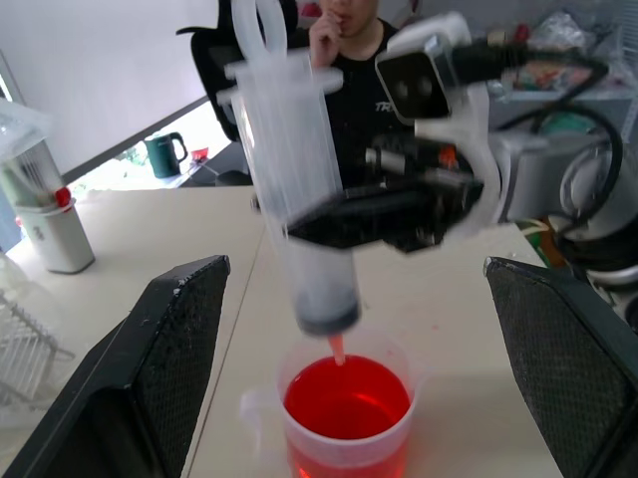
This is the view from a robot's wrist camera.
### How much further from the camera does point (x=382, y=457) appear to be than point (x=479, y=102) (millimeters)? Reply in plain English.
The depth of point (x=382, y=457) minus the depth of point (x=479, y=102) comes out to 40 mm.

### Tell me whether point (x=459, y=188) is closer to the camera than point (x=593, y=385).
no

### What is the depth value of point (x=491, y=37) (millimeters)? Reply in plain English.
The camera's distance to point (x=491, y=37) comes out to 179 mm.

